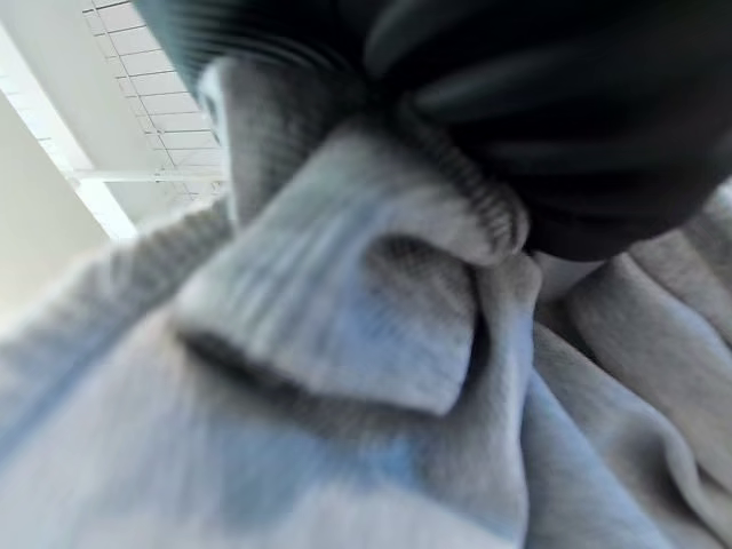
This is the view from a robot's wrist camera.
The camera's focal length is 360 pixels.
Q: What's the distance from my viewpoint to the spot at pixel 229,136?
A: about 0.062 meters
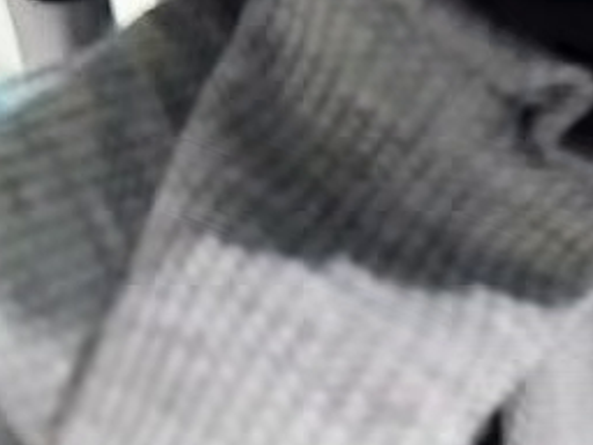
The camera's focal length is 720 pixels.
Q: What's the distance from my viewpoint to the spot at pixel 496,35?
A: about 0.063 meters
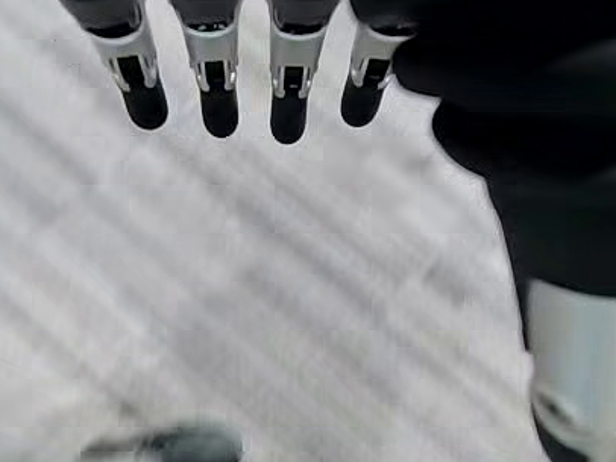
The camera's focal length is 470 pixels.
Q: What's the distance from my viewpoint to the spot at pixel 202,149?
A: about 0.724 meters
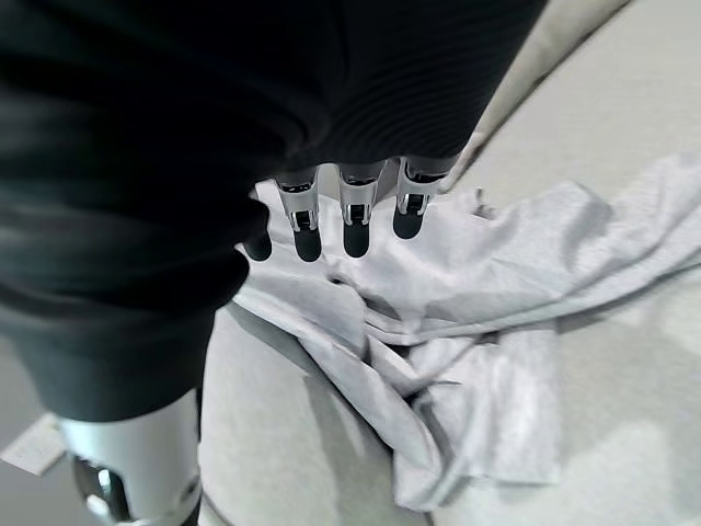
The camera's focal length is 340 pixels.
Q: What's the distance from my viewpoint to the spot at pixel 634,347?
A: about 0.218 meters
